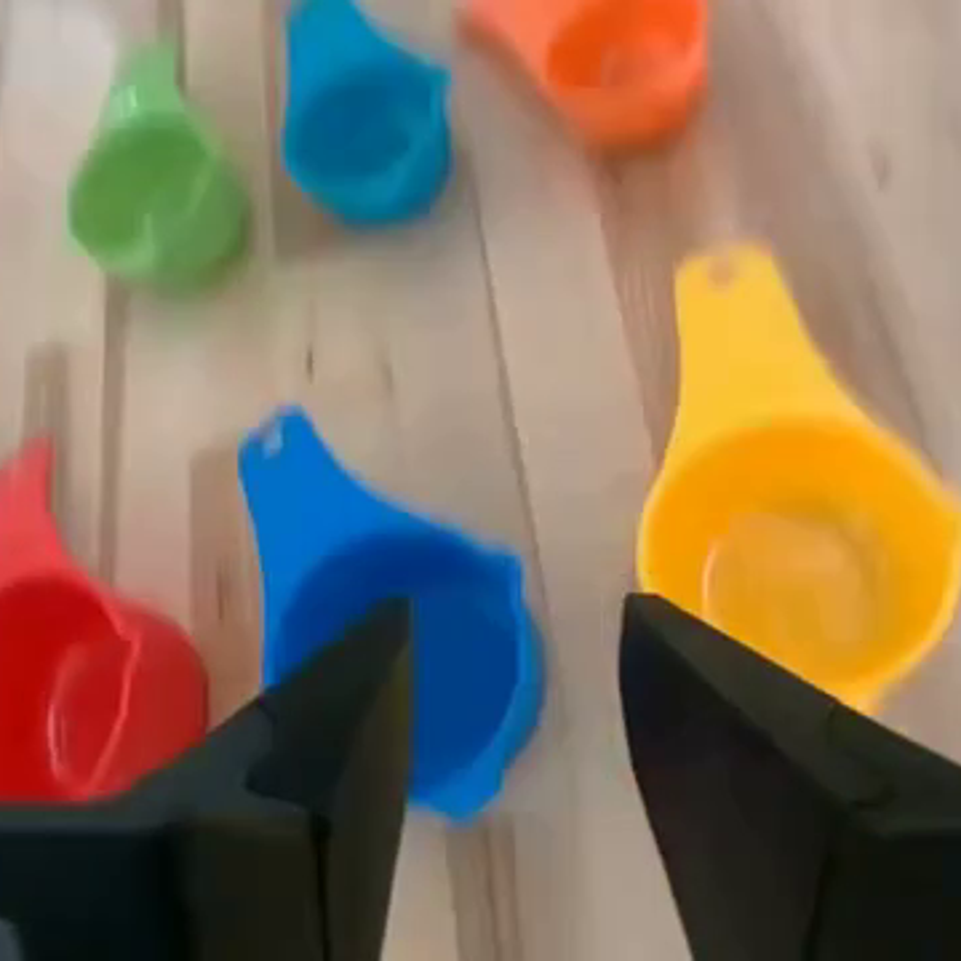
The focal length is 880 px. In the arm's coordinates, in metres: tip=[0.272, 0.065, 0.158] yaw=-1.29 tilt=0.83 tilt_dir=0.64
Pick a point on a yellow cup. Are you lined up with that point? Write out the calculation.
Yellow cup: at (804, 545)
Where the gripper would land, going straight down: (689, 763)
Offset right in the picture ≈ 0.040 m
Offset up in the picture ≈ 0.058 m
Picture right, in the arm's axes = (cos(yaw), sin(yaw)) = (cos(-1.29), sin(-1.29)) = (0.277, -0.961)
Picture up, in the arm's axes = (-sin(yaw), cos(yaw)) = (0.961, 0.277)
Move = offset right * picture right + offset up * picture up = 0.040 * (0.277, -0.961) + 0.058 * (0.961, 0.277) = (0.067, -0.022) m
Goal = tip + move = (0.272, 0.065) + (0.067, -0.022) = (0.339, 0.043) m
Distance to move = sqrt(0.067^2 + (-0.022)^2) = 0.071 m
Lined up (within 0.02 m)? 0.071 >= 0.02, so no
